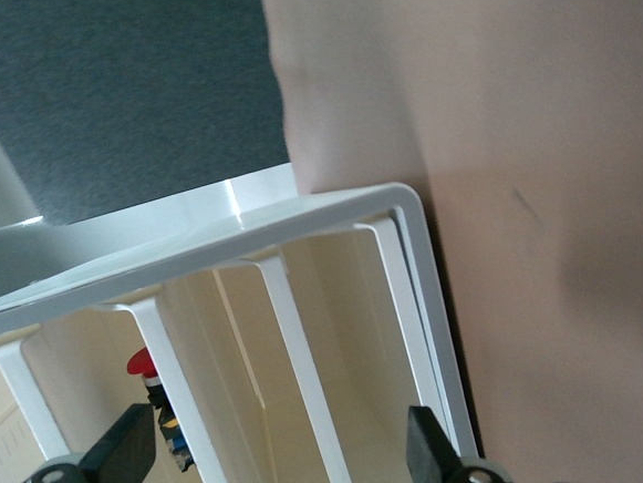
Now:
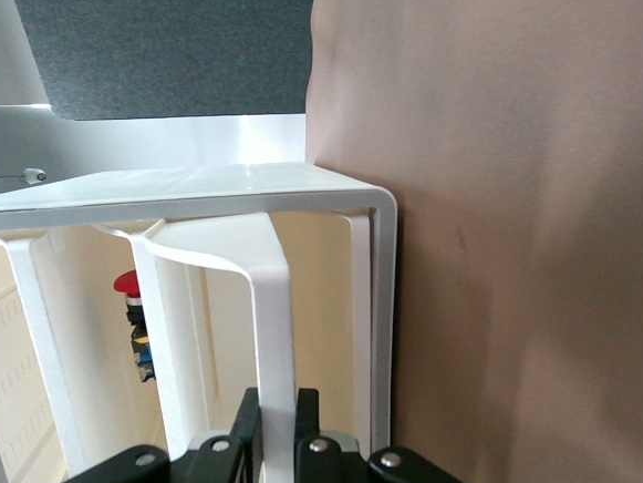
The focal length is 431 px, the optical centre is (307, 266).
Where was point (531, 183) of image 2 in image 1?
[619, 88]
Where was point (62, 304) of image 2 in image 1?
[71, 403]
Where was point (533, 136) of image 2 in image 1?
[605, 28]
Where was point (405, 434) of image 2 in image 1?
[503, 460]
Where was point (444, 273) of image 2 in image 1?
[508, 251]
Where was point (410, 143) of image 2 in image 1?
[419, 124]
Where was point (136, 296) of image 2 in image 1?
[153, 374]
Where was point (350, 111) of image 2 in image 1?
[336, 125]
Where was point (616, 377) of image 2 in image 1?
out of view
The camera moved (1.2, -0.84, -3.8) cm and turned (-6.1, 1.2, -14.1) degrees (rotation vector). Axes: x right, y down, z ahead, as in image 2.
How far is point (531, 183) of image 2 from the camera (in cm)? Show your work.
Match in image 1: (619, 88)
Lens distortion: small
Corrected for the turn = (619, 88) rotated by (6.1, -1.2, 14.1) degrees = (658, 120)
Disparity in x = 658 - 531 = 127 px
Pixels from centre = 658 - 307 = 351 px
Depth = (focal length * move right - pixels from centre * move ahead) / disparity = (431 * 1.2 - 351 * (-3.8)) / 127 = (517.2 - (-1333.8)) / 127 = 1851 / 127 = 14.6 cm
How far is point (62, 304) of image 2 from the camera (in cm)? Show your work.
Match in image 1: (71, 403)
Lens distortion: small
Corrected for the turn = (71, 403) rotated by (6.1, -1.2, 14.1) degrees = (44, 294)
Disparity in x = 44 - 62 = -18 px
Pixels from centre = 44 - 307 = -263 px
Depth = (focal length * move right - pixels from centre * move ahead) / disparity = (431 * 1.2 - (-263) * (-3.8)) / (-18) = (517.2 - 999.4) / (-18) = -482.2 / (-18) = 26.8 cm
